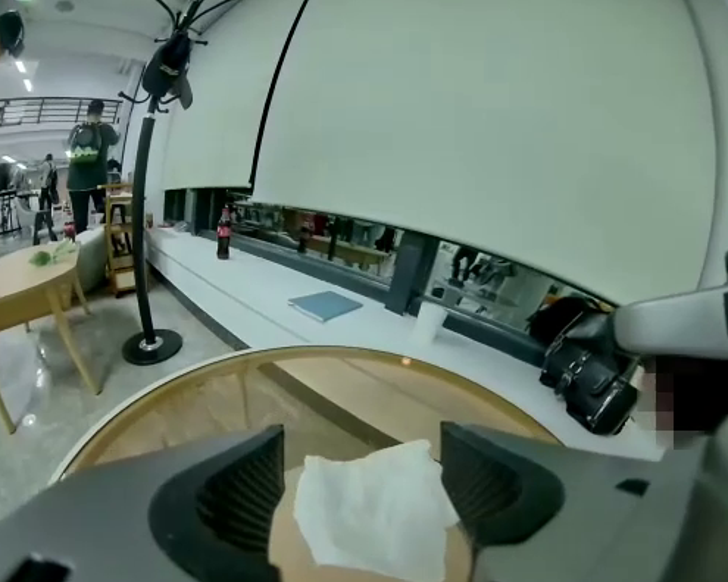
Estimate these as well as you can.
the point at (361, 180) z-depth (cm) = 72
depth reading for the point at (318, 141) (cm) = 78
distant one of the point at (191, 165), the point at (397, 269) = point at (191, 165)
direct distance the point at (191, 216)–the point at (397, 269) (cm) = 171
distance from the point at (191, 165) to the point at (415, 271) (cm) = 178
